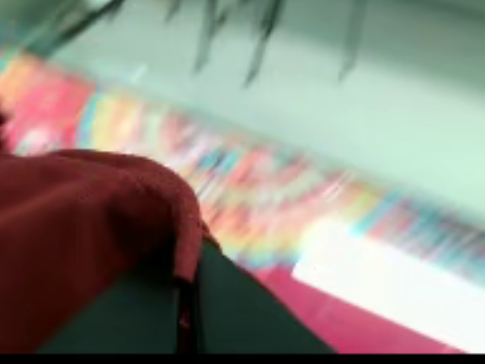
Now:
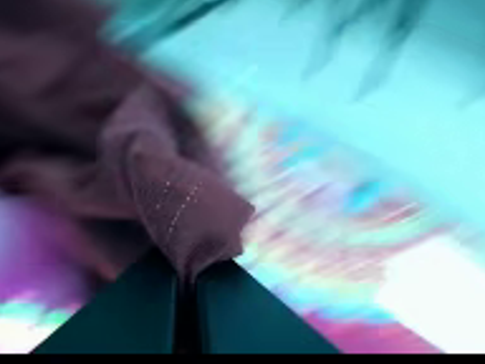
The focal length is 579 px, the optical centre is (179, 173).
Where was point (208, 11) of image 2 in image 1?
[94, 20]
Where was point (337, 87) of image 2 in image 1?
[225, 77]
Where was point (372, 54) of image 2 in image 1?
[251, 43]
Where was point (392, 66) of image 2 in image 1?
[271, 53]
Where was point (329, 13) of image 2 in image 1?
[208, 11]
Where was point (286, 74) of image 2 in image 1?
[177, 70]
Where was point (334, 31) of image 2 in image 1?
[215, 26]
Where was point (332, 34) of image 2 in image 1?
[213, 29]
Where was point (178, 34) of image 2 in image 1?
[67, 44]
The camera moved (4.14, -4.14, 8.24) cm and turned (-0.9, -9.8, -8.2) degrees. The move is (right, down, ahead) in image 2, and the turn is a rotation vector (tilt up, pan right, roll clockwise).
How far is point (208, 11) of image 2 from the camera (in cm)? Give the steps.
In image 1: (94, 20)
Lens distortion: small
With the camera's turn undone = (94, 20) rotated by (0.9, 9.8, 8.2) degrees = (216, 8)
Shift in x = 216 - 208 = 8 px, too small to triangulate
Estimated depth: about 256.2 cm
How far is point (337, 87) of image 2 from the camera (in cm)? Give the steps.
In image 1: (225, 77)
Lens distortion: small
With the camera's turn undone = (225, 77) rotated by (0.9, 9.8, 8.2) degrees = (342, 80)
Shift in y = 80 - 87 = -7 px, too small to triangulate
Estimated depth: about 216.1 cm
